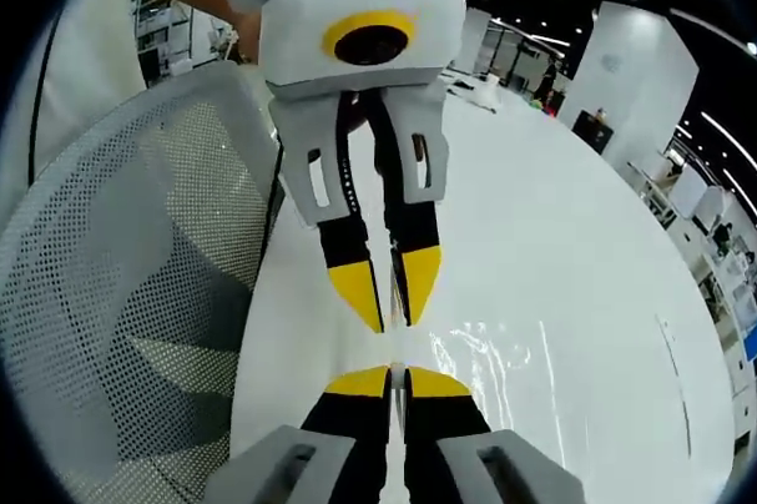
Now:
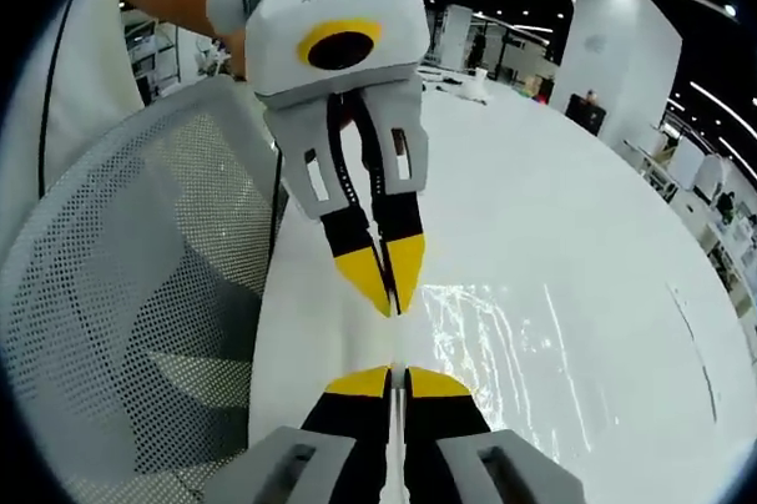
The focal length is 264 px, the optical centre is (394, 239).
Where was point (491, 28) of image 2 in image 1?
[508, 35]
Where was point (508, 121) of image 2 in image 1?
[516, 133]
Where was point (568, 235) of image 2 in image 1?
[565, 260]
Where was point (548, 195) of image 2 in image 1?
[550, 216]
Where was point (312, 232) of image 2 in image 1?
[307, 238]
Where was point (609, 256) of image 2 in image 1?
[604, 285]
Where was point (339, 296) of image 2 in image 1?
[330, 308]
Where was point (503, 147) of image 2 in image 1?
[509, 161]
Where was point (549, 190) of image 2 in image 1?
[551, 210]
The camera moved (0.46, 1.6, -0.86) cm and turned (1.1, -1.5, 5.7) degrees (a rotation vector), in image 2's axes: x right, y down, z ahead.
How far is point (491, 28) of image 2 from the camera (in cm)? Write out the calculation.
Same point in image 1: (508, 35)
Lens distortion: too large to triangulate
Estimated depth ≈ 394.6 cm
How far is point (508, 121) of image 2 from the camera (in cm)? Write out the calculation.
Same point in image 1: (516, 133)
Lens distortion: too large to triangulate
Estimated depth ≈ 65.1 cm
